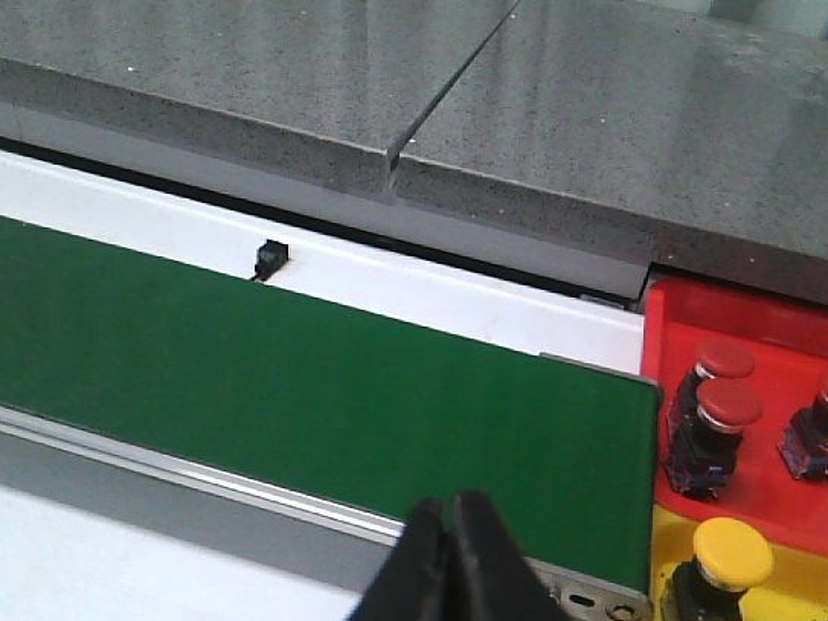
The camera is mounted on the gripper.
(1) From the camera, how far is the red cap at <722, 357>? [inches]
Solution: Around 18.7 inches
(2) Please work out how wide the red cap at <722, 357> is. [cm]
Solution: Around 3.5 centimeters
